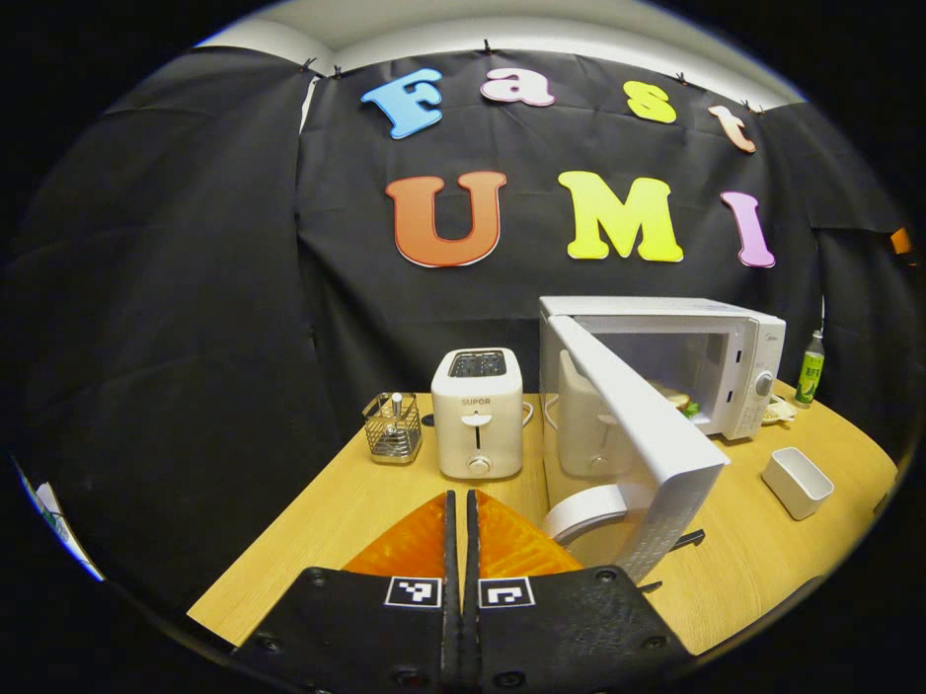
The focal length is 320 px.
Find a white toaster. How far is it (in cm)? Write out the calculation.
Position in the image: (476, 386)
Edge pixels: (434, 416), (522, 411)
Span in the image = √((522 - 434)² + (416 - 411)²) = 88 px
Actual span ≈ 10.7 cm
Distance = focal length × actual span / span in the image = 320 × 10.7 / 88 = 38.9 cm
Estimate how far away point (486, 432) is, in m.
0.374
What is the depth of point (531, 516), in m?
0.328
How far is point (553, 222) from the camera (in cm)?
70.1
